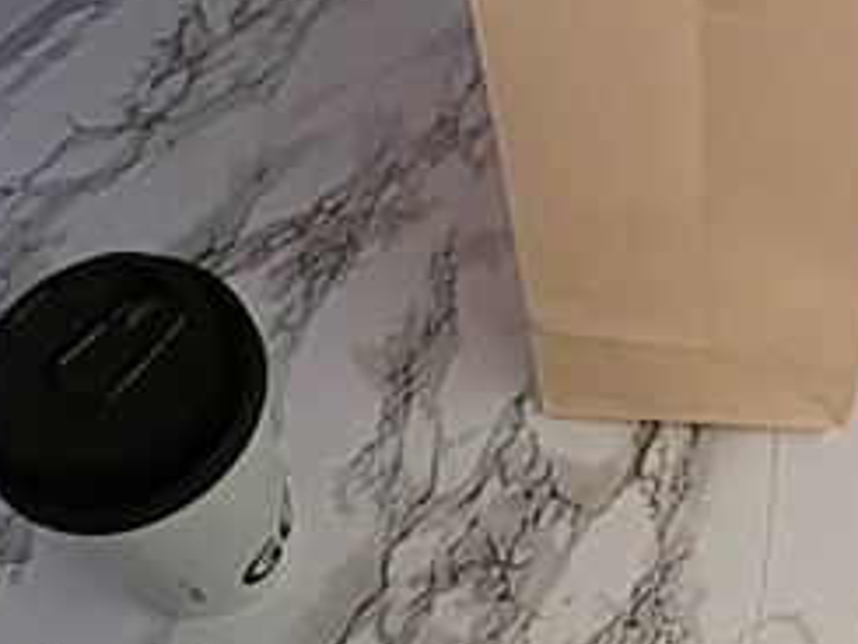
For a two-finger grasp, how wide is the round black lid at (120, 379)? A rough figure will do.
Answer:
9 centimeters or so.
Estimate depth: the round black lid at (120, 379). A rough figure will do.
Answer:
Approximately 32 centimeters.
